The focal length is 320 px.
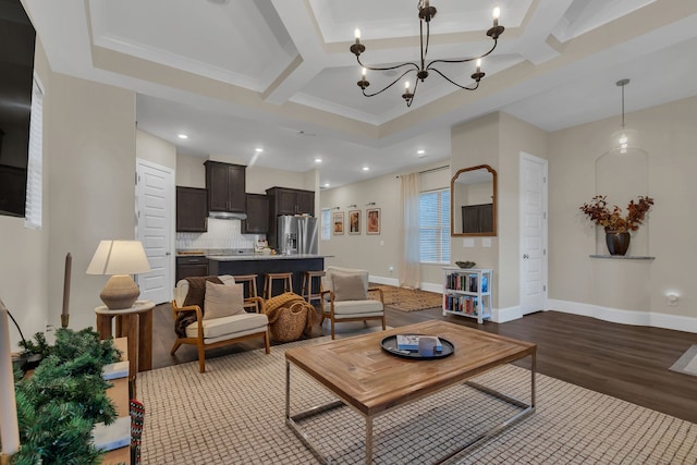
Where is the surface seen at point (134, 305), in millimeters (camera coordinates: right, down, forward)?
(-1874, 639, 2820)

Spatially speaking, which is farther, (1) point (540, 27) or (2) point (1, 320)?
(1) point (540, 27)

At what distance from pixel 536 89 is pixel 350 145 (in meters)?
3.24

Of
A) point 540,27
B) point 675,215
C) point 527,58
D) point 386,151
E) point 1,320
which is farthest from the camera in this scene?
point 386,151

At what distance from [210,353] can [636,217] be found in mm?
5813

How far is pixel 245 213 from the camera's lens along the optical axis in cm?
741

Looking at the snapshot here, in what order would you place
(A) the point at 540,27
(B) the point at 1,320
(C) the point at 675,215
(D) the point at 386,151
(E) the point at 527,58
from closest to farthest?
(B) the point at 1,320
(A) the point at 540,27
(E) the point at 527,58
(C) the point at 675,215
(D) the point at 386,151

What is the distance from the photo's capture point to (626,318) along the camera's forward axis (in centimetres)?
450

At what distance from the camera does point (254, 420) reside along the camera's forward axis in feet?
7.10

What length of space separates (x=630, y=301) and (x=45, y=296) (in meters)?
6.94

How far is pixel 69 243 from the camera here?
327cm

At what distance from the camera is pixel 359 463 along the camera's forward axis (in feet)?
5.81

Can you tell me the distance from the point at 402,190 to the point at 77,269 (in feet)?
21.2

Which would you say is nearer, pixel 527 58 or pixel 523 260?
pixel 527 58

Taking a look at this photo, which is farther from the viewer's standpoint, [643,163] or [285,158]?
[285,158]

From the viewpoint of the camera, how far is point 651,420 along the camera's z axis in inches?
84.0

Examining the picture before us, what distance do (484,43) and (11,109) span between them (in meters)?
3.42

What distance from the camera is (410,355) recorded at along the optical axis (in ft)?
6.77

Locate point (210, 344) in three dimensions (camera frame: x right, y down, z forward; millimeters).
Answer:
(-1282, 1044, 2996)

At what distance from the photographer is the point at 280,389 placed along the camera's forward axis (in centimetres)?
261

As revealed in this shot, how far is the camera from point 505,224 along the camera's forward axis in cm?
465

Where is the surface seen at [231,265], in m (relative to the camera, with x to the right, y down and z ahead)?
(-1.85, 0.52, 5.10)

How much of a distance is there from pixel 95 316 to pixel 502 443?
13.0 ft
